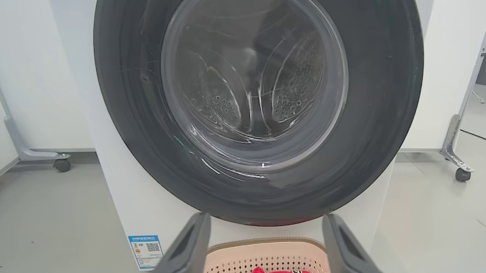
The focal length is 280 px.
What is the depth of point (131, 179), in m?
0.546
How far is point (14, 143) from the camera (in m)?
1.123
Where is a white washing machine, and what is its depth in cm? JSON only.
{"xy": [249, 71], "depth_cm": 51.1}
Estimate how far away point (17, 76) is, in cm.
100.8
